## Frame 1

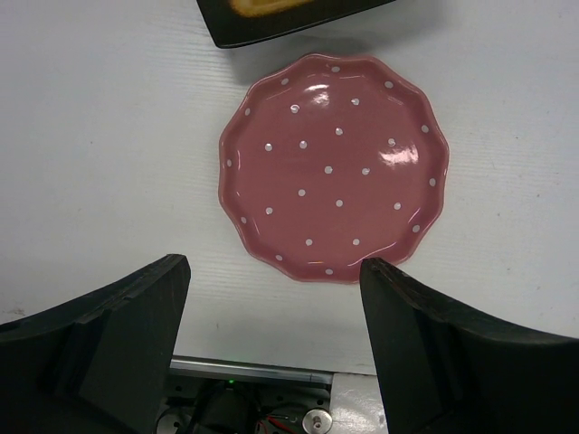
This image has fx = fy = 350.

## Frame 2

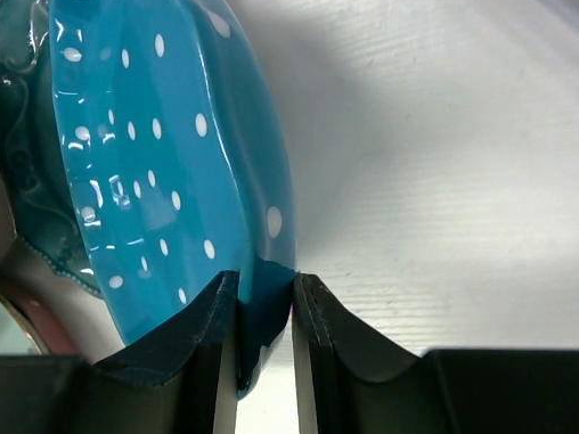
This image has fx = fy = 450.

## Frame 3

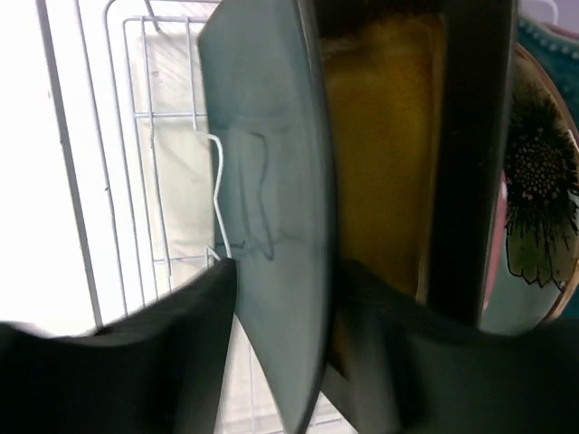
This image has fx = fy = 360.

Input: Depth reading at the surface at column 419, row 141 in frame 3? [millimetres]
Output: About 121 mm from the camera.
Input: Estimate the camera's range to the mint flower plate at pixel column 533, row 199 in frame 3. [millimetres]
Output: Estimated at 151 mm.
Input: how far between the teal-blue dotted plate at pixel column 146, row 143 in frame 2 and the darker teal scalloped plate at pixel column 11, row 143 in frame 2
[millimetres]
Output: I'd say 134 mm.
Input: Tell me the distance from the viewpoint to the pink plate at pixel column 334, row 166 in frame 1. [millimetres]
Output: That's 307 mm.
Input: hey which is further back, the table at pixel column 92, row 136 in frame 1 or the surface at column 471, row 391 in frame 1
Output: The table at pixel column 92, row 136 in frame 1 sits farther back.
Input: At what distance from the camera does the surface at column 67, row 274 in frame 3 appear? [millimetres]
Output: The camera is 283 mm from the surface at column 67, row 274 in frame 3.
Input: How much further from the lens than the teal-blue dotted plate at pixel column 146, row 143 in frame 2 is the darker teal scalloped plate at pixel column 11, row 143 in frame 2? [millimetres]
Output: Roughly 75 mm.
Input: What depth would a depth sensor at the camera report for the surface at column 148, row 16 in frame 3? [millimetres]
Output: 251 mm from the camera.
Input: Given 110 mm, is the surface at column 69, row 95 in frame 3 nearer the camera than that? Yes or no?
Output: No
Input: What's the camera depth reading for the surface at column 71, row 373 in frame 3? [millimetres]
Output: Estimated at 44 mm.
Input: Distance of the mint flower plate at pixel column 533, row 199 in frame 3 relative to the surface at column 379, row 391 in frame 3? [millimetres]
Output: It's about 120 mm.
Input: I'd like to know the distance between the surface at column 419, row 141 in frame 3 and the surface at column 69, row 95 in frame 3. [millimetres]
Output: About 248 mm.
